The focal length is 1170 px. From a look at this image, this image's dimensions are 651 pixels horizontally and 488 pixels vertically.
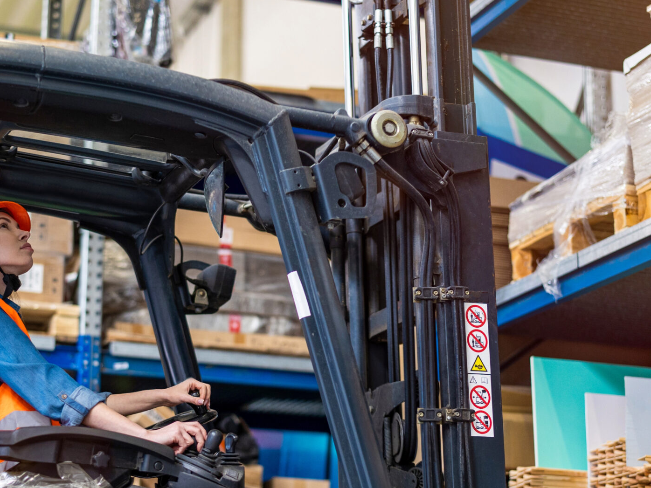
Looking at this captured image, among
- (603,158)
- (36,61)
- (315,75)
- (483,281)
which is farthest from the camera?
(315,75)

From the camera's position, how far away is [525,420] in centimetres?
570

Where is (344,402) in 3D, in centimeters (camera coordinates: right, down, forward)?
(5, 39, 292)

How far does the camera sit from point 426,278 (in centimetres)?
353

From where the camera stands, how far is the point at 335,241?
391 cm

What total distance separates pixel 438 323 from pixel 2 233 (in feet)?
4.29

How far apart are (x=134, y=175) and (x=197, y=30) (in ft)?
45.0

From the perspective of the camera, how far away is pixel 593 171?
16.9 ft

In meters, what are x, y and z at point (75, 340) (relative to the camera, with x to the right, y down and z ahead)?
(-1.42, 0.55, 6.62)

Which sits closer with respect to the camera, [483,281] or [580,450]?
[483,281]

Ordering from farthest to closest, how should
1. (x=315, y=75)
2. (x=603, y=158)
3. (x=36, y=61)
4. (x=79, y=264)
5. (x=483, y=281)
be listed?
1. (x=315, y=75)
2. (x=79, y=264)
3. (x=603, y=158)
4. (x=483, y=281)
5. (x=36, y=61)

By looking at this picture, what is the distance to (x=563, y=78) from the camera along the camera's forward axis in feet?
35.9

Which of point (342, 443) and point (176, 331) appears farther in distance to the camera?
point (176, 331)

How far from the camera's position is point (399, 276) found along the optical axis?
369 centimetres

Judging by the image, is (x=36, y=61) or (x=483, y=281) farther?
(x=483, y=281)

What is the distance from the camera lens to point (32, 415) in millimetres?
3011

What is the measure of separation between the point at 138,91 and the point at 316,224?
563 mm

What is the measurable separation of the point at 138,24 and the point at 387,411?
4.44 m

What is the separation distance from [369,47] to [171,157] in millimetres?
809

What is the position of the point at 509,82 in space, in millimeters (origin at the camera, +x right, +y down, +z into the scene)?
(1228, -1080, 7952)

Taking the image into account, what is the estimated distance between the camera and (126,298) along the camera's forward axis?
22.4 feet

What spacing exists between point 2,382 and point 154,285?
921mm

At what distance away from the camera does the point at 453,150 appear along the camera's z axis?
11.8 feet
